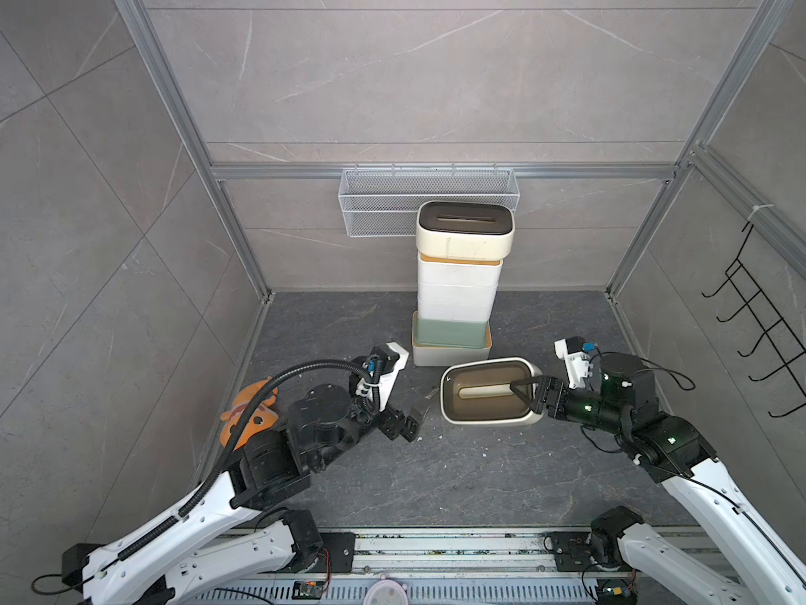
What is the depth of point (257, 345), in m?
1.111
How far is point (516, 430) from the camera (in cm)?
92.4
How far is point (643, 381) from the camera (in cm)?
50.5
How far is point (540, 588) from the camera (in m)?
0.717
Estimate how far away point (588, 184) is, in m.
0.999
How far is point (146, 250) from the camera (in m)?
0.747
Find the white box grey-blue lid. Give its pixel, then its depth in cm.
(452, 301), 86.5 cm
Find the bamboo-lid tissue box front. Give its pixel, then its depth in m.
(452, 301), 0.865 m
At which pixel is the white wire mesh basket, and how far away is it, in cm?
(368, 206), 90.4 cm
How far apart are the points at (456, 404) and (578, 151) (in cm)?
68.8
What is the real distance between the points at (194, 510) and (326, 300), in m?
0.838
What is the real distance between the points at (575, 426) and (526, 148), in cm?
70.6
